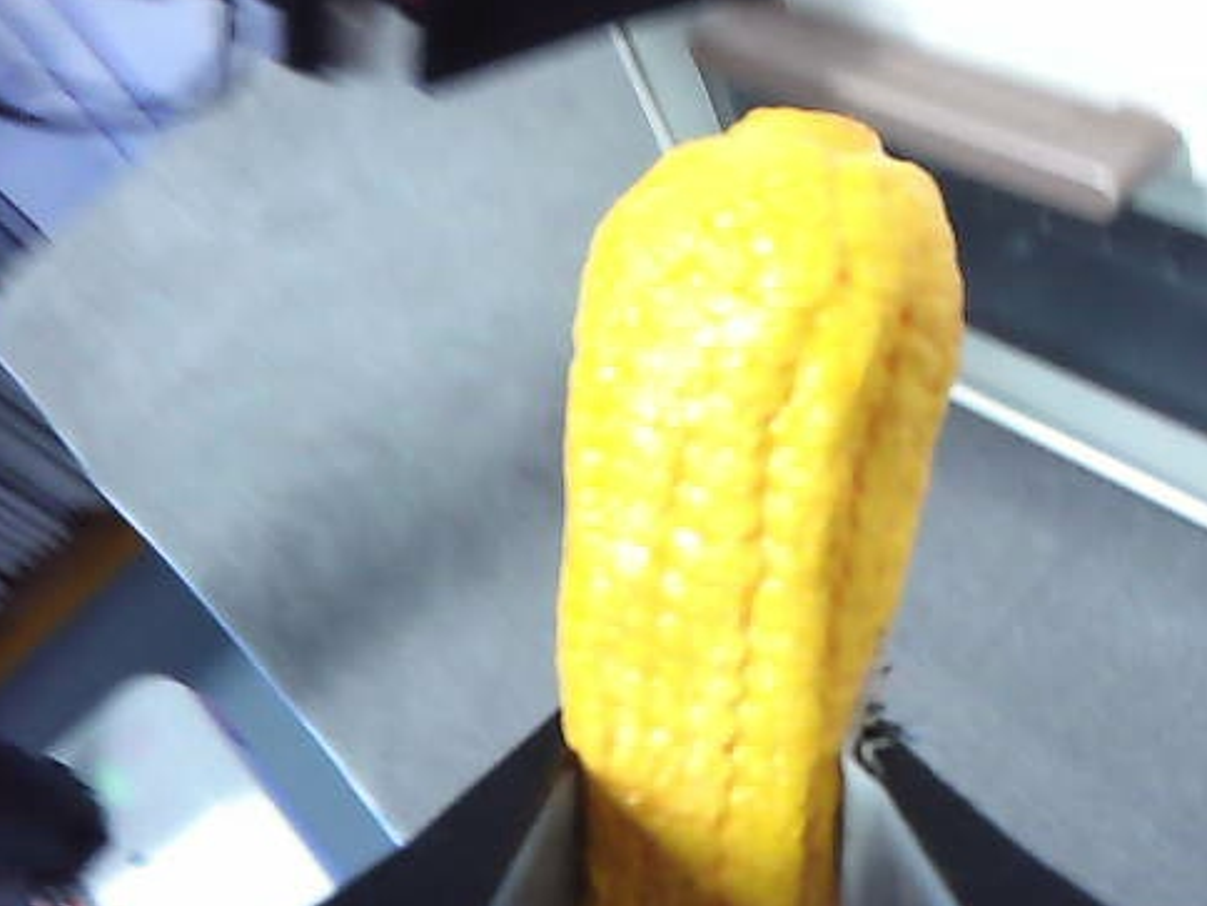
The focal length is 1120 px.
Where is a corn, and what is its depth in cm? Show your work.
Position in the image: (744, 605)
Opposite edges: (560, 607), (883, 634)
Apparent size = sqrt((883 - 560)**2 + (634 - 607)**2) = 324 px
Real size ~ 3.2 cm
Distance from the camera = focal length * real size / apparent size = 1120 * 3.2 / 324 = 11.1 cm
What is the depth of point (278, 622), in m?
0.508
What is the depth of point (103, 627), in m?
1.675
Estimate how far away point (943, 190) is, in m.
0.342
